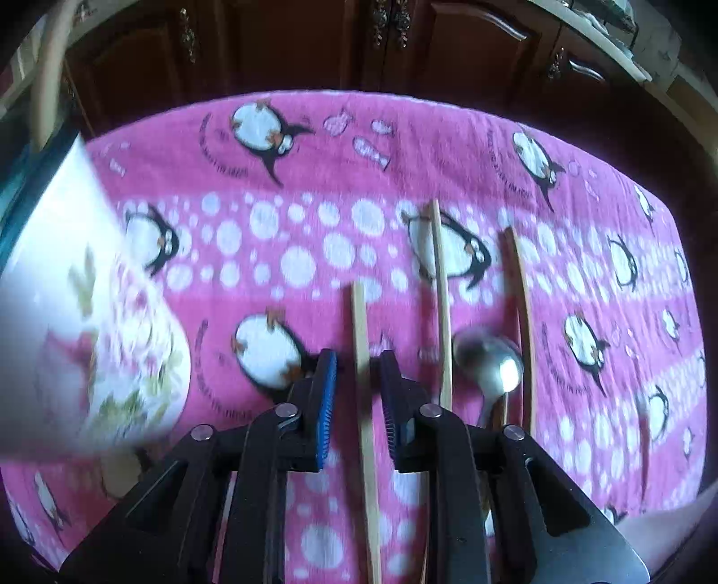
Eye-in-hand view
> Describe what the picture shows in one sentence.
A black two-fingered gripper reaches over a pink penguin-print cloth with thin wooden sticks and a metal spoon on it, beside a white floral container.
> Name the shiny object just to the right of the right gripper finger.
A metal spoon
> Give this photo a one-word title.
Penguins
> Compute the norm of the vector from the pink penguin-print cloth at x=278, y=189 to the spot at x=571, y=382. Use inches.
8.5
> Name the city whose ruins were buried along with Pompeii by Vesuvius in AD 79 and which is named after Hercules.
The city was Herculaneum.
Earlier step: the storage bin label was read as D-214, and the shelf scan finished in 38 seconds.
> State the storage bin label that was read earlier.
D-214
